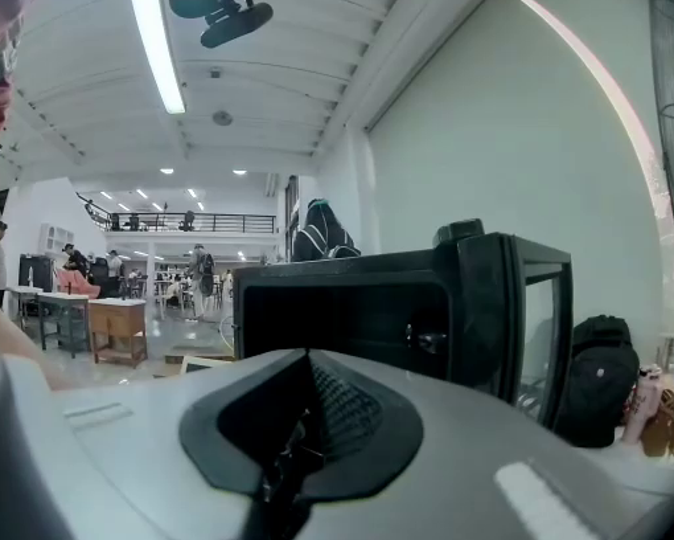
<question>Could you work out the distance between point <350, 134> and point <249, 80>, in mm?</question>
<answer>1168 mm</answer>
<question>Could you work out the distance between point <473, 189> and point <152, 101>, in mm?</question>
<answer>2925 mm</answer>
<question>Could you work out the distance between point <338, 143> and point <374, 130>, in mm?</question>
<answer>481 mm</answer>
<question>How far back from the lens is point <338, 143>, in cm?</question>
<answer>206.9 cm</answer>
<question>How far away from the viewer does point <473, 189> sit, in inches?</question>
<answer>39.2 in</answer>
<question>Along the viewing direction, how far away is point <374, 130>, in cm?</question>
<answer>176.2 cm</answer>
